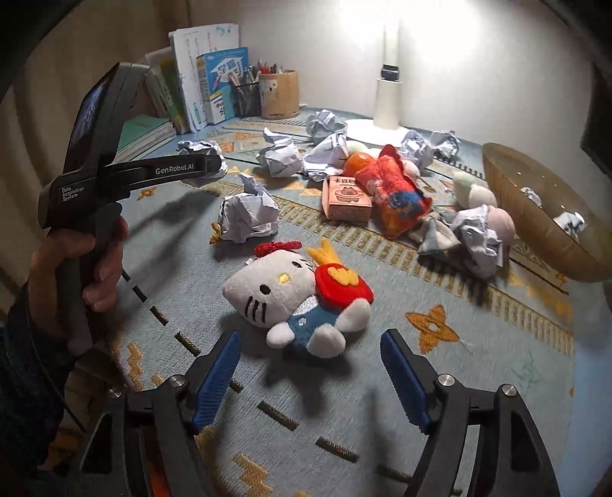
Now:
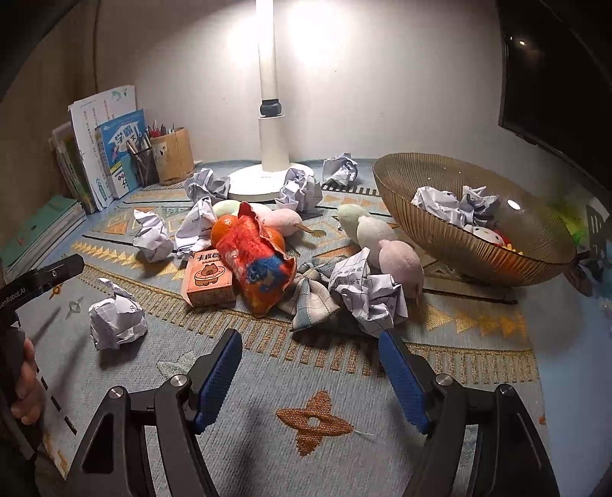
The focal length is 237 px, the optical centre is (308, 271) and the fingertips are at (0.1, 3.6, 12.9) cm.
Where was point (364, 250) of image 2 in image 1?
[484, 206]
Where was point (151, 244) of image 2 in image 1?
[285, 159]
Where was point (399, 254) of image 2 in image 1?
[503, 218]
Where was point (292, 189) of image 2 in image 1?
[413, 147]
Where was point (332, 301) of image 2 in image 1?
[456, 237]
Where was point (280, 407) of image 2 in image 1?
[408, 310]
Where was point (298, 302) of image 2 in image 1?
[427, 232]
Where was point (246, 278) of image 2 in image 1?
[387, 203]
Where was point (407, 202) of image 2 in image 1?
[511, 183]
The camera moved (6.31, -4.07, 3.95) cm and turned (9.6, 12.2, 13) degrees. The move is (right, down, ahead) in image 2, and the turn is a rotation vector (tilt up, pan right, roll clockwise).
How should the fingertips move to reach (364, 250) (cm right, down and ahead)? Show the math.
Match in image 1: (484, 206)
Lens distortion: too large to triangulate
Depth by eye ~ 15.0 cm
Right of the camera = (x - centre x) * depth / focal length = (364 - 308) * 15.0 / 237 = 3.5 cm
Down from the camera = (y - centre y) * depth / focal length = (250 - 271) * 15.0 / 237 = -1.3 cm
Offset = (right, down, depth) - fingertips = (3.5, -1.3, 15.0) - (0.1, 3.6, 12.9) = (3.4, -4.9, 2.1) cm
Between the fingers? no
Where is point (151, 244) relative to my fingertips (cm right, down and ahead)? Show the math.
Match in image 1: (285, 159)
Lens distortion: too large to triangulate
Depth by eye ~ 20.4 cm
Right of the camera ~ -16.2 cm
Down from the camera ~ -2.8 cm
Offset = (right, down, depth) - fingertips = (-16.2, -2.8, 20.4) - (0.1, 3.6, 12.9) = (-16.3, -6.4, 7.5) cm
Between the fingers? no
